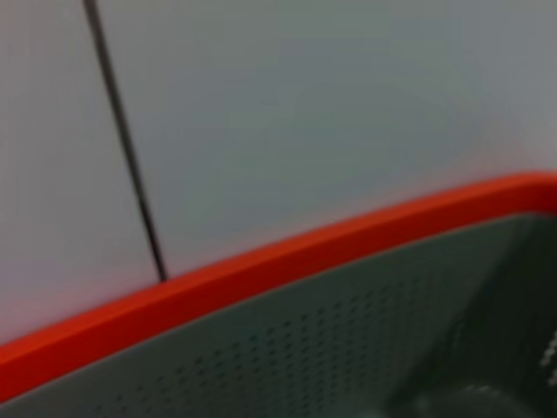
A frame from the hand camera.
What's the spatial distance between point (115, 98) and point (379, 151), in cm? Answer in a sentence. The distance separating point (115, 98) and point (379, 151) is roughly 12.4 centimetres.
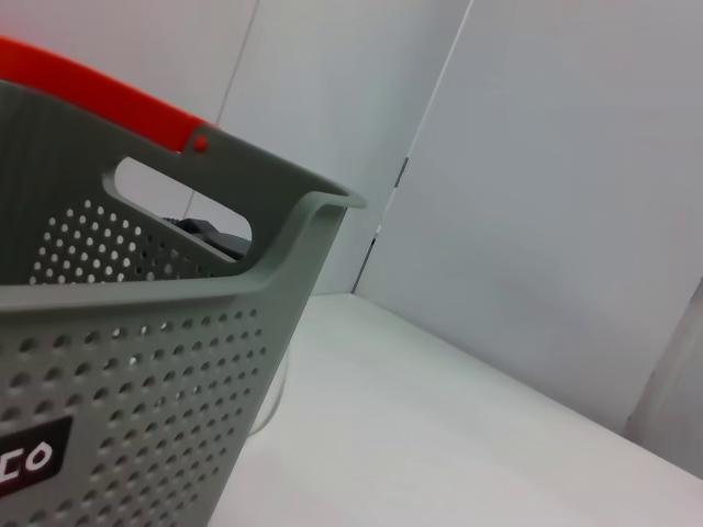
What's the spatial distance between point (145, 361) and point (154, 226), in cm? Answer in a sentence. The distance separating point (145, 361) and point (154, 226) is roughly 18.2 centimetres.
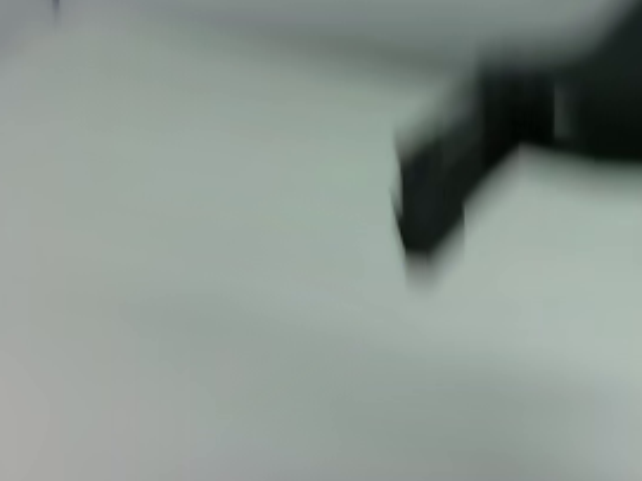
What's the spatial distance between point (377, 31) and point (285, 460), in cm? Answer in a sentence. The distance separating point (377, 31) and point (285, 460) is roughly 39.6 centimetres.
